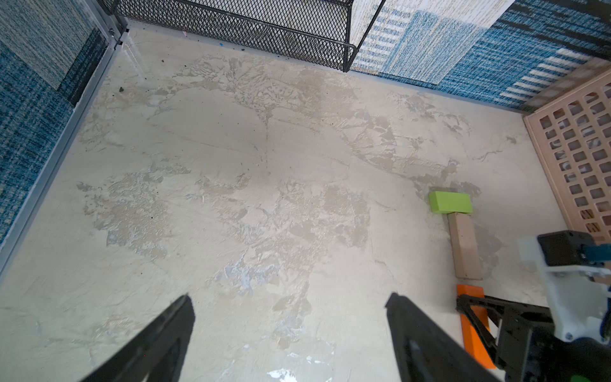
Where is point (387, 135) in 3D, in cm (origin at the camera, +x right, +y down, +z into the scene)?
(15.4, -8.4, 37.2)

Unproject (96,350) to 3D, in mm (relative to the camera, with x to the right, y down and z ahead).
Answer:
(-209, 159, 221)

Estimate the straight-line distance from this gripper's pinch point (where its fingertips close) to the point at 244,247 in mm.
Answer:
194

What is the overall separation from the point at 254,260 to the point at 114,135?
254mm

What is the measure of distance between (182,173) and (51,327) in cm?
19.6

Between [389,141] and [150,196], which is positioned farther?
[389,141]

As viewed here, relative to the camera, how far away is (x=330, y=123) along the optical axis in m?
0.359

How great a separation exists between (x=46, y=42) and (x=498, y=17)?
0.641 metres

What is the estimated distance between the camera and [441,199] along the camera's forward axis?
0.332 meters

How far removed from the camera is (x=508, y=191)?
377mm

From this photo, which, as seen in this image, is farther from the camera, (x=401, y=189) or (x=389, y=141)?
(x=389, y=141)

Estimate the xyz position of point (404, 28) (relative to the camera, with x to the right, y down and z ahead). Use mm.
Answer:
(170, -239, 344)

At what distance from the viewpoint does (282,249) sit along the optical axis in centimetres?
28.2

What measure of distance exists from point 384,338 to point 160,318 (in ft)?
0.924

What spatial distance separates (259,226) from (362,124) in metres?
0.238

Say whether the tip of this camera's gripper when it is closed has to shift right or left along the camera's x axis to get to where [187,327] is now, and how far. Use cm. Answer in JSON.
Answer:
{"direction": "left", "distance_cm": 4.7}

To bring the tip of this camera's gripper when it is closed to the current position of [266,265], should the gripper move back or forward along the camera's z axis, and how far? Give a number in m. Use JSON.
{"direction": "forward", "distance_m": 0.177}

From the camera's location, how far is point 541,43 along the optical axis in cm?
35.3

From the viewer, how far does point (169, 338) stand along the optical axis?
0.078 meters

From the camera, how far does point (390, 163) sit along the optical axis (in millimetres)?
354

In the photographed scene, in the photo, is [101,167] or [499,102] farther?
[499,102]

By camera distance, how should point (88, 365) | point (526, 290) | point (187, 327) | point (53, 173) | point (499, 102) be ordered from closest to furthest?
point (187, 327) → point (88, 365) → point (53, 173) → point (526, 290) → point (499, 102)

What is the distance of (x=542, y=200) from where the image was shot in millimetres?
384

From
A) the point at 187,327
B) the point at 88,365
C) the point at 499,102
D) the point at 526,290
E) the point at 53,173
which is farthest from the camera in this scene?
the point at 499,102

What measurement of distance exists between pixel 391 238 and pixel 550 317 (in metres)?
0.160

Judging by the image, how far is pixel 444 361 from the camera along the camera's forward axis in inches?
2.53

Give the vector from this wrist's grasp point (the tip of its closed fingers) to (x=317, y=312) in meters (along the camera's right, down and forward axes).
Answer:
(0.023, 0.095, 0.170)
